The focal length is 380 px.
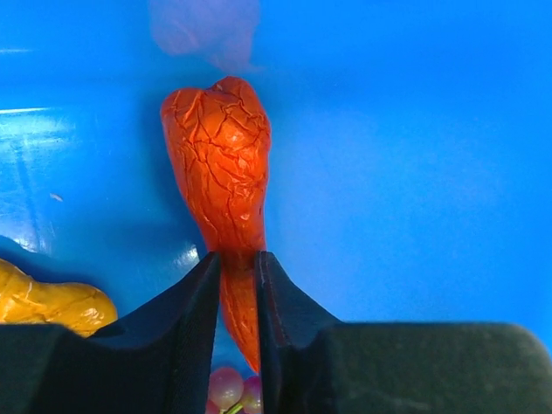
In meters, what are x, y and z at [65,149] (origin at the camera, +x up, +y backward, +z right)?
(0.021, -0.135, -0.077)

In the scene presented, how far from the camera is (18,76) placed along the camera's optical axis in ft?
0.395

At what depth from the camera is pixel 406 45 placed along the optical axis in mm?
180

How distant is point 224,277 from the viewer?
0.468ft

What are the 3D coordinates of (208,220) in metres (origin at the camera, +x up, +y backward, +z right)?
(-0.005, -0.132, -0.024)

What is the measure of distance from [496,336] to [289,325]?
4.7 centimetres

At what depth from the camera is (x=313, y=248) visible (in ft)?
0.632

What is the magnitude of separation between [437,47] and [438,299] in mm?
145

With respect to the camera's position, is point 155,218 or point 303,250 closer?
point 155,218

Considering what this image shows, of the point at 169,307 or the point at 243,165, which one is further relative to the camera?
the point at 243,165

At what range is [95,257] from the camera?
0.151 m

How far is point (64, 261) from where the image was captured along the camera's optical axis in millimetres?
146

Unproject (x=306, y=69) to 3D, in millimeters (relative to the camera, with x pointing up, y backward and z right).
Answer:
(59, -164, 13)

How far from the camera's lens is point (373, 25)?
0.171 meters

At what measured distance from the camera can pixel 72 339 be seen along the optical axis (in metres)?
0.034

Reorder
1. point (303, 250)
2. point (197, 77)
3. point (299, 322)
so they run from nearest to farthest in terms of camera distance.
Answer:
point (299, 322) → point (197, 77) → point (303, 250)

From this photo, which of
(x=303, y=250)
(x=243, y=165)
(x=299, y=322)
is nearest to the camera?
(x=299, y=322)

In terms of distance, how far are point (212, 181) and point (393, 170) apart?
0.360 ft

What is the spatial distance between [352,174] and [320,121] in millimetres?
32

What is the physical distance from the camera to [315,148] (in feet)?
0.580

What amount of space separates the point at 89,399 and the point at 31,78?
0.122 m

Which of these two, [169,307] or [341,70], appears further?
[341,70]
